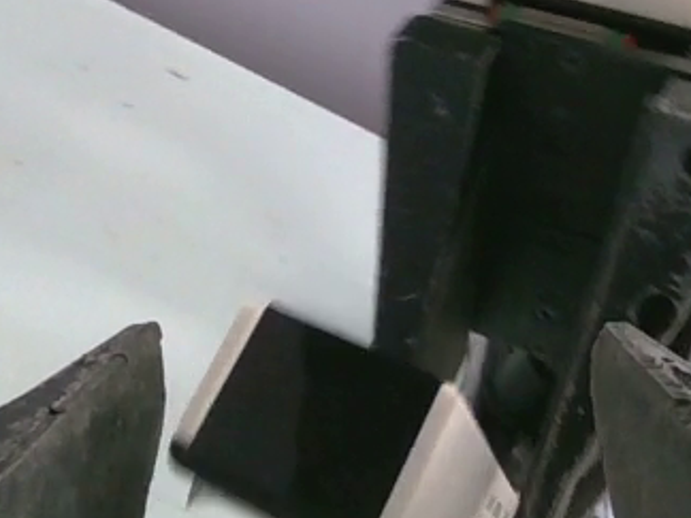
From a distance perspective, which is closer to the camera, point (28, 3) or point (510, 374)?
point (510, 374)

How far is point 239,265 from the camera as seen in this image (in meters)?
0.68

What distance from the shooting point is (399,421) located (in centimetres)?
10.5

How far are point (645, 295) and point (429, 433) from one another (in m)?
0.09

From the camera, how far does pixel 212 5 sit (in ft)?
2.90

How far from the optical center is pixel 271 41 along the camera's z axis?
0.89m

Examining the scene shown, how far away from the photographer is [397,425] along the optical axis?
0.343ft

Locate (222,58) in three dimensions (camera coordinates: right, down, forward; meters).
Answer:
(-0.112, -0.186, 0.849)

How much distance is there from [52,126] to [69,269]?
143 mm

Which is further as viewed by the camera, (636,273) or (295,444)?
(636,273)

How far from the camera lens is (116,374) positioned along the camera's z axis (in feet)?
0.40

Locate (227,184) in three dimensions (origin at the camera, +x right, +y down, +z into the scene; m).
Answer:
(-0.093, -0.060, 0.732)

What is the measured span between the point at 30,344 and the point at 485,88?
456 mm

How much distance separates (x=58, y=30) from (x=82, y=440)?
2.425 ft

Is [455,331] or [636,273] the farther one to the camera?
[455,331]

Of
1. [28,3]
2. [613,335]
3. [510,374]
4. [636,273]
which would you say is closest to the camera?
[613,335]

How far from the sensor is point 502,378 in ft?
0.66

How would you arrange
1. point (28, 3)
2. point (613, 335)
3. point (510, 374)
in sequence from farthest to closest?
point (28, 3)
point (510, 374)
point (613, 335)

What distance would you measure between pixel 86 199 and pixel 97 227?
2.8 centimetres

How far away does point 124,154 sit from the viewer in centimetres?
71.4

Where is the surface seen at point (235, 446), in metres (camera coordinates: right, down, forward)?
(-0.012, 0.021, 0.106)

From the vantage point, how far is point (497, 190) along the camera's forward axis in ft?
0.63

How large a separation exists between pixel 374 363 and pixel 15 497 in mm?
40
